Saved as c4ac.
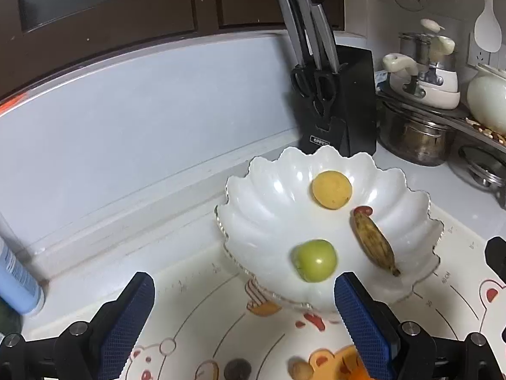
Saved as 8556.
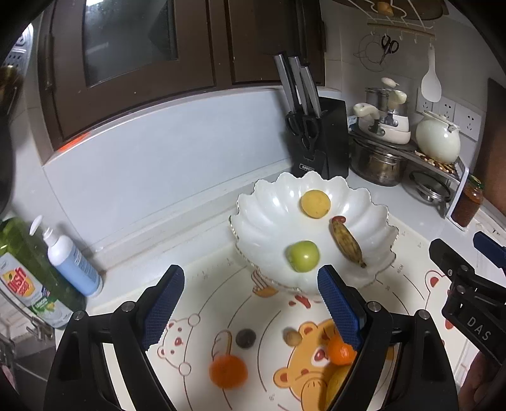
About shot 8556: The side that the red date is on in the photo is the right.
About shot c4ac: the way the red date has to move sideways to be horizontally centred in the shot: left.
